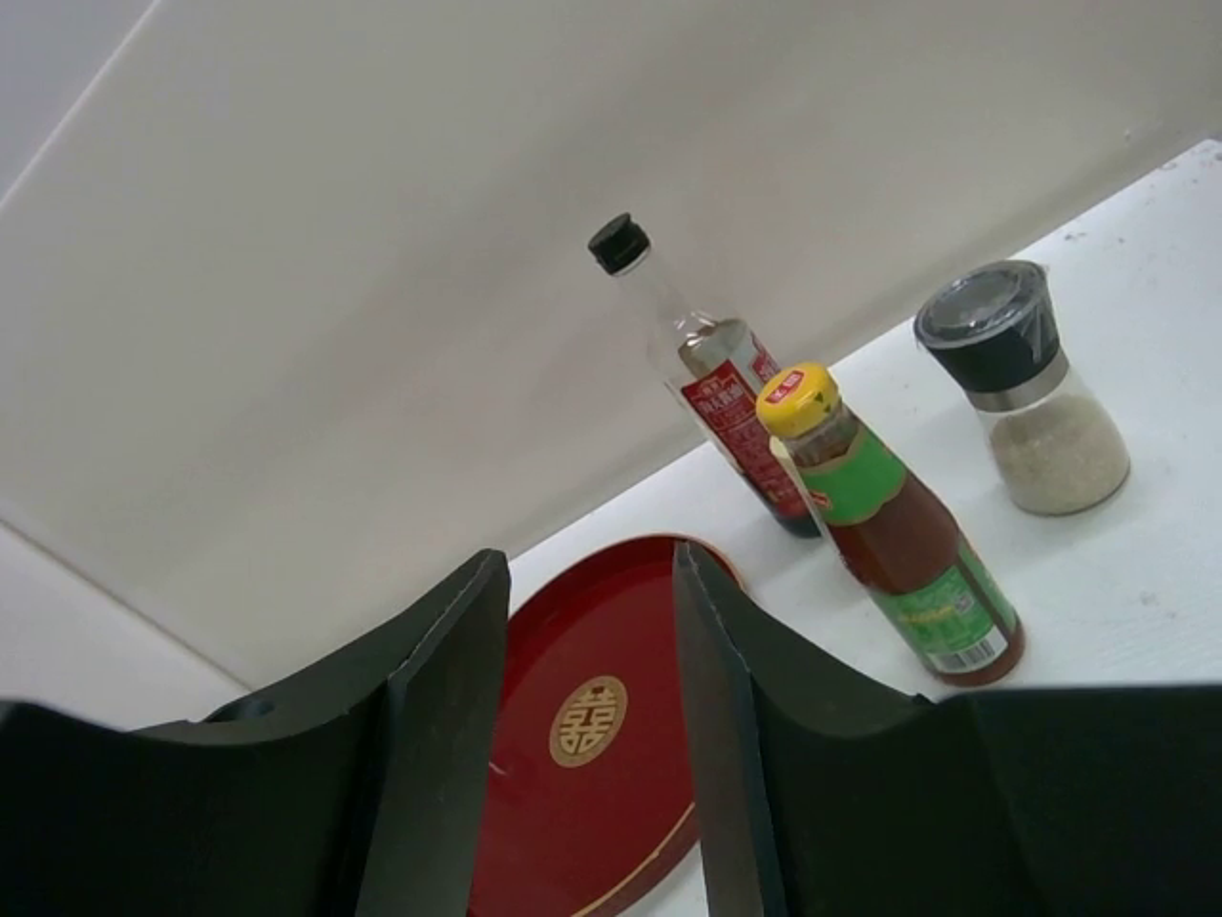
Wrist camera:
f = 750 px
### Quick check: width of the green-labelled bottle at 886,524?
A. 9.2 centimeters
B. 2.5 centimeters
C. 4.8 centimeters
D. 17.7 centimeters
C

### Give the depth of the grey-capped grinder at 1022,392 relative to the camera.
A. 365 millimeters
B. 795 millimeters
A

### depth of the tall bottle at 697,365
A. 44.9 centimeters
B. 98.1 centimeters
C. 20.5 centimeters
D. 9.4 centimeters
A

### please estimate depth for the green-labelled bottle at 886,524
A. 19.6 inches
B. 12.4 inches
B

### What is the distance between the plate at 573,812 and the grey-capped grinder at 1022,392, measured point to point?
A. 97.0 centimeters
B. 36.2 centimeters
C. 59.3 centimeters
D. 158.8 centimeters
B

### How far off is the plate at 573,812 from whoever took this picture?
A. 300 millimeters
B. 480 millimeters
B

